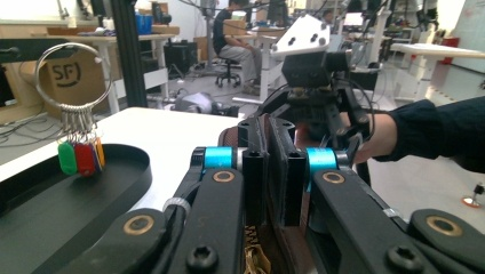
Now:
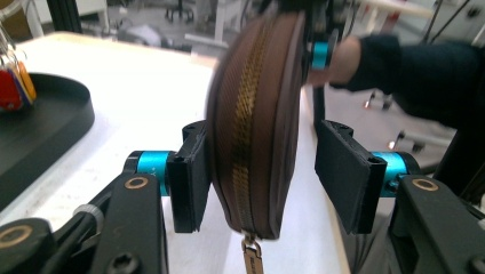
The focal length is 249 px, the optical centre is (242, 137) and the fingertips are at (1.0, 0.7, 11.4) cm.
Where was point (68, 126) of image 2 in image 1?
[131, 187]
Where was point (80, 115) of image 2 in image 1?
[142, 178]
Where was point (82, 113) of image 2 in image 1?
[143, 176]
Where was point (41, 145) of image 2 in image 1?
[108, 206]
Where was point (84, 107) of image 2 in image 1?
[144, 171]
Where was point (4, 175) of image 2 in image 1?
[79, 232]
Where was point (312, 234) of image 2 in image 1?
out of view
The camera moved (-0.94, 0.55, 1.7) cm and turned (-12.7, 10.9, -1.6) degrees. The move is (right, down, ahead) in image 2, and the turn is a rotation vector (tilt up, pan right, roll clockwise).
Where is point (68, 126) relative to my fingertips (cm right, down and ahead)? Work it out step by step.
Match in image 1: (131, 187)
Lens distortion: small
Corrected for the turn = (131, 187) rotated by (12.7, -10.9, 1.6) degrees = (70, 129)
Parallax in y = 129 - 126 = 3 px, too small to triangulate
Depth ≈ 25.4 cm
Right of the camera ≈ -18.0 cm
Down from the camera ≈ -1.1 cm
From the fingertips = (right, down, depth) - fingertips = (-18.0, -1.1, 25.4) - (1.0, 0.7, 11.4) = (-19.0, -1.8, 14.0) cm
Between the fingers? no
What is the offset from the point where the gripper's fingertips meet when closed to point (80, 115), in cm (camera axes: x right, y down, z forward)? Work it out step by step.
Match in image 1: (142, 178)
Lens distortion: small
Corrected for the turn = (142, 178) rotated by (12.7, -10.9, 1.6) degrees = (83, 120)
Parallax in y = 120 - 115 = 5 px, too small to triangulate
Depth ≈ 27.1 cm
Right of the camera ≈ -17.8 cm
Down from the camera ≈ -2.3 cm
From the fingertips = (right, down, depth) - fingertips = (-17.8, -2.3, 27.1) - (1.0, 0.7, 11.4) = (-18.8, -3.0, 15.7) cm
Between the fingers? no
